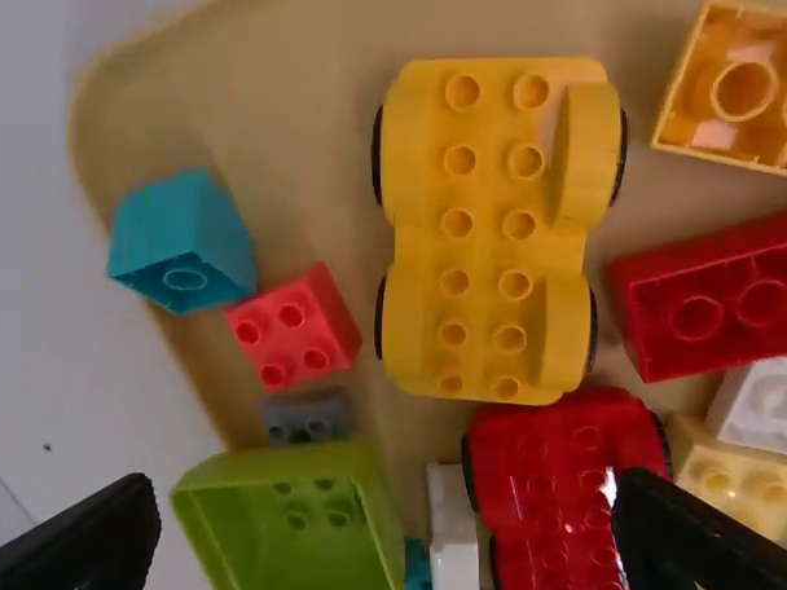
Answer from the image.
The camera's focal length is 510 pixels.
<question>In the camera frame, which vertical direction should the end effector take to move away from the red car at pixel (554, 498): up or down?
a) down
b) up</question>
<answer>b</answer>
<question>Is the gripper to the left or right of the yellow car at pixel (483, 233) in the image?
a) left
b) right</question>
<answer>a</answer>
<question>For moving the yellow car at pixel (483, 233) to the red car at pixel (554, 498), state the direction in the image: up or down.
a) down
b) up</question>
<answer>a</answer>
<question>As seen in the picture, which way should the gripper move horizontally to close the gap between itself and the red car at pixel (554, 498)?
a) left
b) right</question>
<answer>b</answer>
